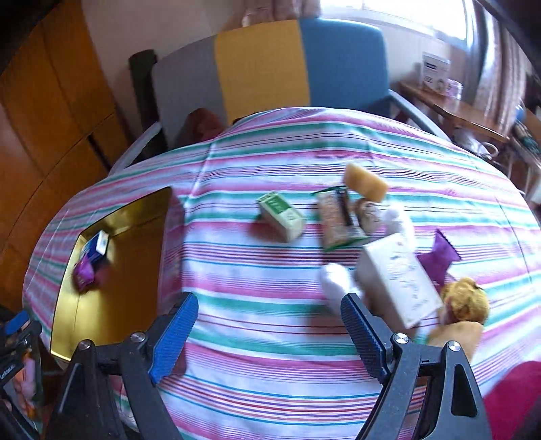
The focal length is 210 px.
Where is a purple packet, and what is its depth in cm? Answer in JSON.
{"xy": [440, 257], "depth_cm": 19.3}
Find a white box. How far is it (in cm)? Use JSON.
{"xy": [399, 274], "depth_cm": 17.4}
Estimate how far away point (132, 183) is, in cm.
47.1
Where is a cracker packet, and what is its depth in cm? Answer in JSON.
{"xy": [338, 220], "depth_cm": 26.1}
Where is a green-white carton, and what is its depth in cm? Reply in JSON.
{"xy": [281, 217], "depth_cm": 26.9}
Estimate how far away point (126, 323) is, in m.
0.236
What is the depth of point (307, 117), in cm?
39.3
